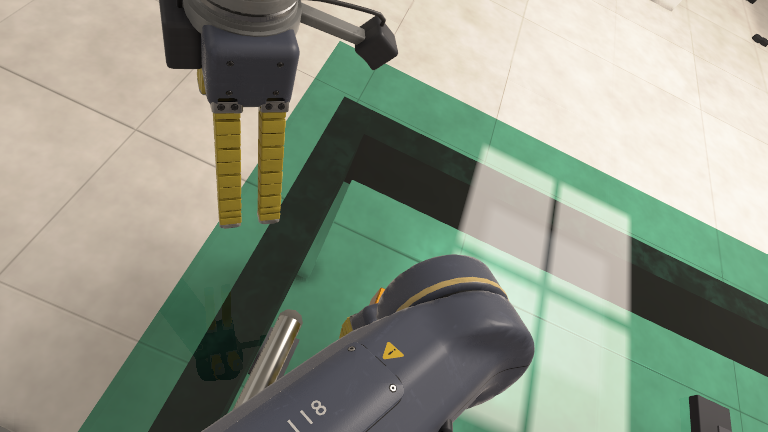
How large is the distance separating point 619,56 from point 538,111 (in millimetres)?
947

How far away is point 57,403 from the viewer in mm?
1127

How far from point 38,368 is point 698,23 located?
4.254m

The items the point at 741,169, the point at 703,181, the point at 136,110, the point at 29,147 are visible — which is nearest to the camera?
the point at 29,147

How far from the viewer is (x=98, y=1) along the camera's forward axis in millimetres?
1788

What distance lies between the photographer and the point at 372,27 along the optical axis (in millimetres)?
323

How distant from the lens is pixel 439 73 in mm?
2200

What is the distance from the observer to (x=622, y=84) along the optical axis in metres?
2.652

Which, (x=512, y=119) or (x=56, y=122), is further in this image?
(x=512, y=119)

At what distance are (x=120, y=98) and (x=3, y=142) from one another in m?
0.362

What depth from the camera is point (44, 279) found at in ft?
4.109

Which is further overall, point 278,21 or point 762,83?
point 762,83

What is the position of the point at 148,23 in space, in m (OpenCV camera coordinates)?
(-0.914, -0.747, 1.809)

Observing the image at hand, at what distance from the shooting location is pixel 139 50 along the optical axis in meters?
1.731

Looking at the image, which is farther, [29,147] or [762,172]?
[762,172]

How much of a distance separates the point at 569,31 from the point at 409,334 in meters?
2.974

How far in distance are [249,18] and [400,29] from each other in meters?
2.174

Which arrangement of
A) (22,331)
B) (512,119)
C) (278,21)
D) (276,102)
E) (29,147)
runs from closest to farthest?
(278,21), (276,102), (22,331), (29,147), (512,119)

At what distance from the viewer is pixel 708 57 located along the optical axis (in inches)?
124.65

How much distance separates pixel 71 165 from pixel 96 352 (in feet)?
1.961

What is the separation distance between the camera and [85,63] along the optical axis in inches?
64.21

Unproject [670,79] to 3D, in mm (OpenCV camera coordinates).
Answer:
(1753, -835, 2852)

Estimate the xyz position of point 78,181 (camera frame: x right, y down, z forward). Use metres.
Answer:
(-0.927, -0.105, 1.414)
